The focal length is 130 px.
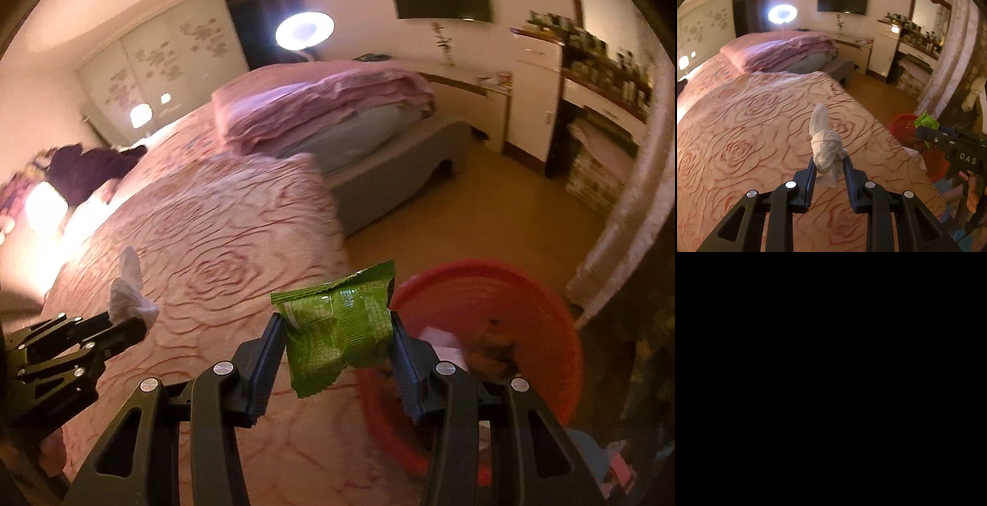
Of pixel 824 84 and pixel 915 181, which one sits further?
pixel 824 84

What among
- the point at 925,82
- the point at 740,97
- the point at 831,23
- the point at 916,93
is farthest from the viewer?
the point at 831,23

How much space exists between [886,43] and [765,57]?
4.173ft

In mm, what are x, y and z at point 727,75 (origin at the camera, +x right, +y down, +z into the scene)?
(-724, -359, 624)

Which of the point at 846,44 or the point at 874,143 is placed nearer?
the point at 874,143

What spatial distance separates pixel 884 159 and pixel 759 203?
0.177 metres

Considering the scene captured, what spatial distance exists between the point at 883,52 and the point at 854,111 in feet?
4.733

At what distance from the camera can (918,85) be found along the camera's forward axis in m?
1.245

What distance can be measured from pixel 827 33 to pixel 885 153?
7.457 feet

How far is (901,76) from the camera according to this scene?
135.1 cm

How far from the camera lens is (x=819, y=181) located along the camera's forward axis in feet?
0.374

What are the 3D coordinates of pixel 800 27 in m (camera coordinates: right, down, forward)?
(-0.649, -2.123, 2.115)

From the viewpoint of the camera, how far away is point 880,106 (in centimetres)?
120.0

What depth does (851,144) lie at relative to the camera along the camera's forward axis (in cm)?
19.6

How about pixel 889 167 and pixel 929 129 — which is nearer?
pixel 929 129

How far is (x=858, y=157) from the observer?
0.595 ft

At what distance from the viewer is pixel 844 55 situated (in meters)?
1.606

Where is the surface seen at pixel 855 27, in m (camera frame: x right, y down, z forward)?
(0.377, -1.558, 1.561)

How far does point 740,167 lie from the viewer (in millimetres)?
147

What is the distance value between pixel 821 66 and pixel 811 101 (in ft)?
2.915

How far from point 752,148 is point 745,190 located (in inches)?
2.65

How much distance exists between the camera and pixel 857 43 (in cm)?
140.0

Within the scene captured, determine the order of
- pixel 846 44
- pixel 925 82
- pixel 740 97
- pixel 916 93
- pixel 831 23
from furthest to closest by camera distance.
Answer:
pixel 831 23, pixel 846 44, pixel 916 93, pixel 925 82, pixel 740 97
